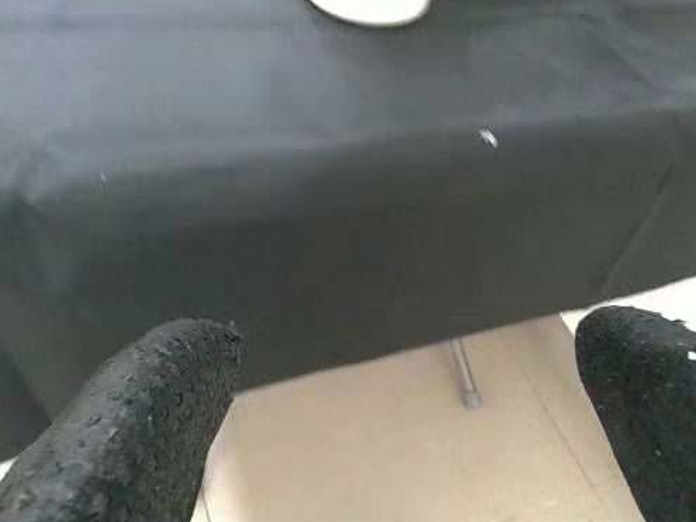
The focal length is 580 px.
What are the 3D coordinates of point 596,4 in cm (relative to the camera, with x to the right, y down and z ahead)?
(15.9, -16.3, 36.2)

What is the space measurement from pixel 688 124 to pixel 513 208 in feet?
0.371

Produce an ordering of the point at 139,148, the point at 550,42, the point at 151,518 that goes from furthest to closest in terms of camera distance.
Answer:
1. the point at 550,42
2. the point at 139,148
3. the point at 151,518

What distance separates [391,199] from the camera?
261 mm

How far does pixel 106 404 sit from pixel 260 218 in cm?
18.2

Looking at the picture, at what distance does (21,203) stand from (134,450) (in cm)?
18.6

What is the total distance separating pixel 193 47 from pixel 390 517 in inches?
27.89

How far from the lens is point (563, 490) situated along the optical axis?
32.91 inches

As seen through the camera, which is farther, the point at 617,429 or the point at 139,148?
the point at 139,148

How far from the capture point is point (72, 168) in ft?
0.729

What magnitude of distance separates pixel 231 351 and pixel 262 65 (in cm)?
20.6

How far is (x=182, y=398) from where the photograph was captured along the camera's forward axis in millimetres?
76

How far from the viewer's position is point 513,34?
323 millimetres

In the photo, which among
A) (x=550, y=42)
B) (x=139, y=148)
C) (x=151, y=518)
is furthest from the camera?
(x=550, y=42)

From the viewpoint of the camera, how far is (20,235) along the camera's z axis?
0.727ft

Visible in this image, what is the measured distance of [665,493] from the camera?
7.1 centimetres

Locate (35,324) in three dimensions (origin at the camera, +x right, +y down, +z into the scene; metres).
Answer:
(-0.135, 0.028, 0.247)

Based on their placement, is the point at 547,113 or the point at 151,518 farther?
the point at 547,113

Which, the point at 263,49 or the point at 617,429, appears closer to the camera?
the point at 617,429

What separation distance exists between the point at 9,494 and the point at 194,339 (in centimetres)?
3.4

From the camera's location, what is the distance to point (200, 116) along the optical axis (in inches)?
9.74

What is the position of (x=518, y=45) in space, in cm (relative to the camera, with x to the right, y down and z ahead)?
(9.5, -11.9, 31.7)

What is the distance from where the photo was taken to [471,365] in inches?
37.48
